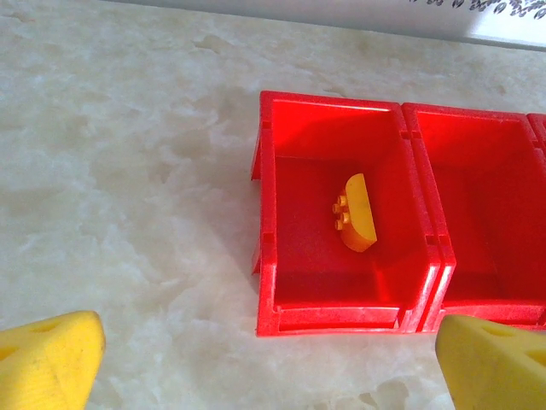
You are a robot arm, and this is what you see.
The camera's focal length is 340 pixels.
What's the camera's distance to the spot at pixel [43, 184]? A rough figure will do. Looks like 0.29 metres.
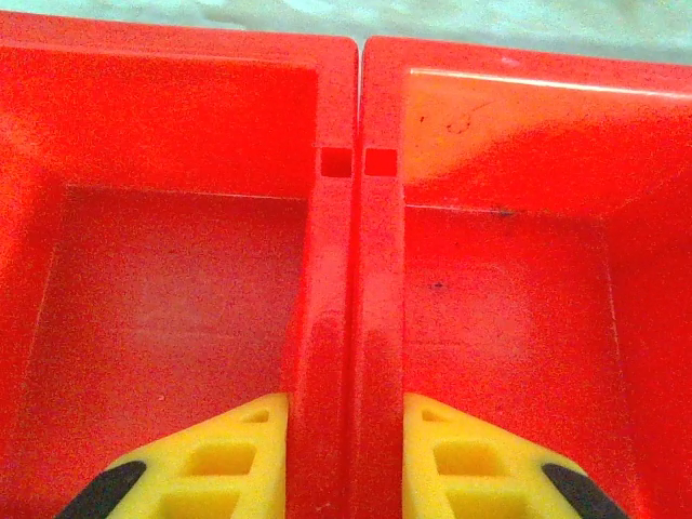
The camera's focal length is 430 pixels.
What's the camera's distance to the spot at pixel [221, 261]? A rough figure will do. Looks like 0.16 metres.
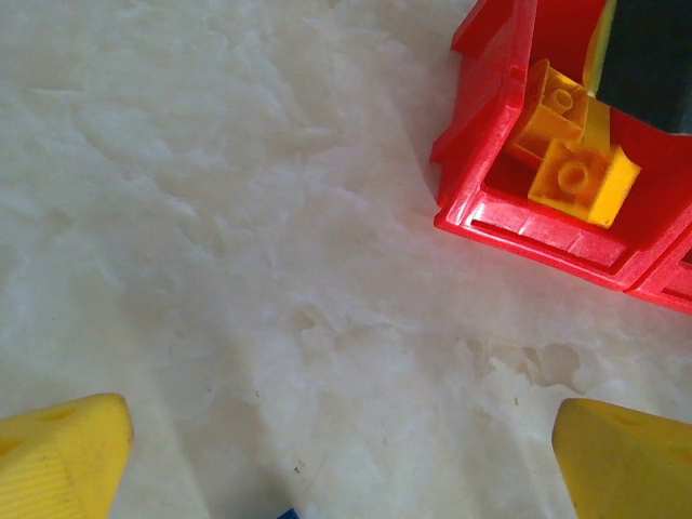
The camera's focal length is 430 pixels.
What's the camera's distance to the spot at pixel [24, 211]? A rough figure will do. Looks like 0.19 metres.
